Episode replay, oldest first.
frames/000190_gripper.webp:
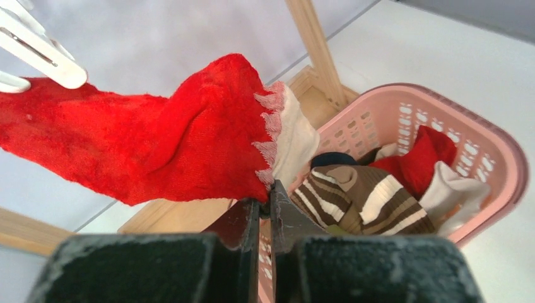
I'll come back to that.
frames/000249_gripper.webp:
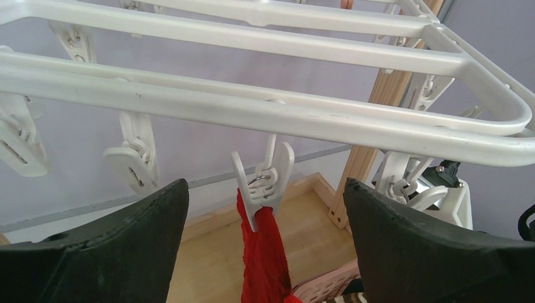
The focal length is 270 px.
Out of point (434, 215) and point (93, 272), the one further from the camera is point (434, 215).
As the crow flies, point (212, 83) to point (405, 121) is 81 millimeters.
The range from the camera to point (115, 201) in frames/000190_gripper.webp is 762 millimeters.
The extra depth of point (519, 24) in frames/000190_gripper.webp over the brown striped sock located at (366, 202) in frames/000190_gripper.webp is 202 millimeters.
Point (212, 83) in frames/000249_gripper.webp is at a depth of 116 millimeters.
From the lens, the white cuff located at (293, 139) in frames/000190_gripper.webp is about 147 millimeters away.
